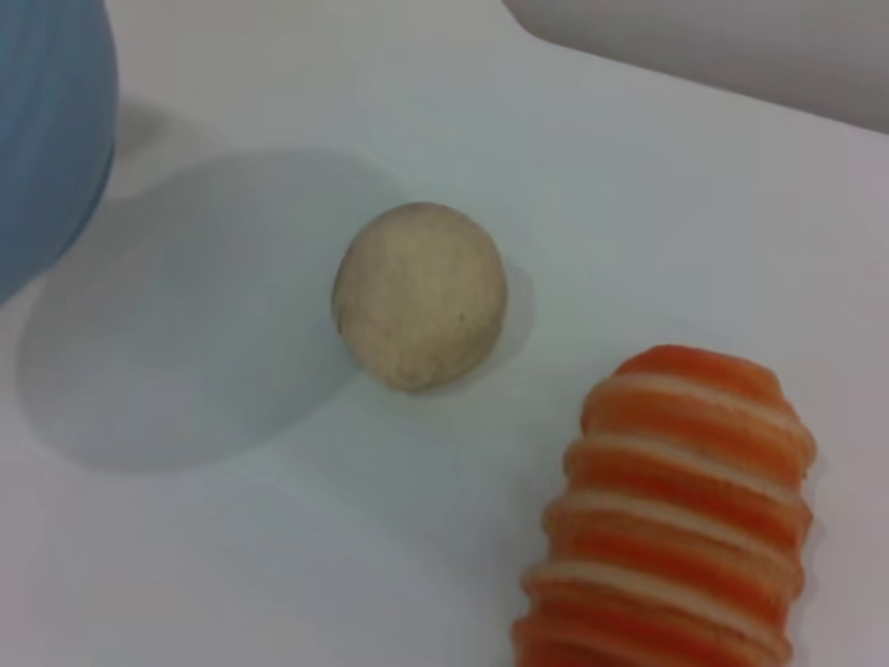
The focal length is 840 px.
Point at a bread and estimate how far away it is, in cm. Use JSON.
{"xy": [677, 528], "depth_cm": 18.8}
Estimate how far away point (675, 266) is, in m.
0.284
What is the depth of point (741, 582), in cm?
18.4
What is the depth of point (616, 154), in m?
0.320
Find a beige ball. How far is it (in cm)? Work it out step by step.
Location: (421, 278)
Endpoints: (381, 215), (460, 374)
Size in pixels = sqrt((460 - 381)^2 + (374 - 215)^2) = 178 px
Actual size ≈ 5.5 cm
Depth = focal length * actual size / size in pixels = 840 * 5.5 / 178 = 26.0 cm
